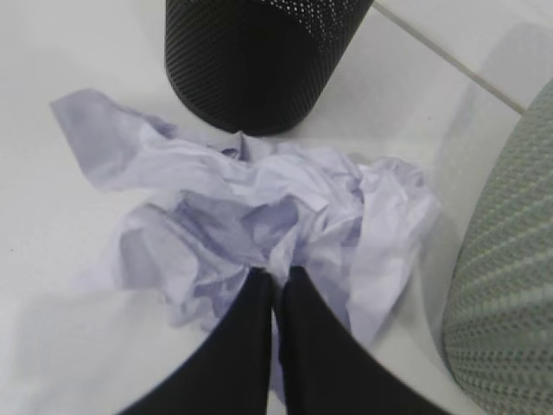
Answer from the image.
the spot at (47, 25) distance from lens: 7.8 inches
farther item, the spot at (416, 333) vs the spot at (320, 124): the spot at (320, 124)
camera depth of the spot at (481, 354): 6.0 inches
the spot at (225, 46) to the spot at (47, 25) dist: 4.1 inches
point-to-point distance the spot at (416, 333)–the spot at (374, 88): 5.0 inches
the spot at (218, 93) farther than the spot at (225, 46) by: 1.0 inches
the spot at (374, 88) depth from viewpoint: 9.2 inches
